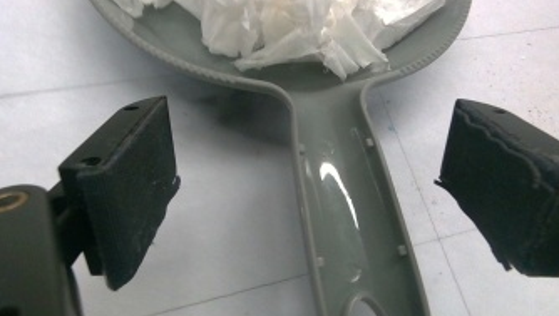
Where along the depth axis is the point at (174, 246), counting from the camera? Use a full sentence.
The camera sees the point at (174, 246) at a depth of 0.128m.
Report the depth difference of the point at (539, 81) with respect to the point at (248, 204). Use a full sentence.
Subtracting the depth of the point at (248, 204) from that of the point at (539, 81) gives 0.039m.
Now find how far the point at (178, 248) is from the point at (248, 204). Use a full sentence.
The point at (248, 204) and the point at (178, 248) sit about 0.029m from each other.
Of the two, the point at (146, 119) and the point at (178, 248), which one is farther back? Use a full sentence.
Comparing the point at (146, 119) with the point at (178, 248), the object at greater depth is the point at (178, 248).
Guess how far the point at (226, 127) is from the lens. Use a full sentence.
The camera depth at the point at (226, 127) is 0.148m.
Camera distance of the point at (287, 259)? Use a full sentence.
The point at (287, 259) sits 0.129m from the camera.
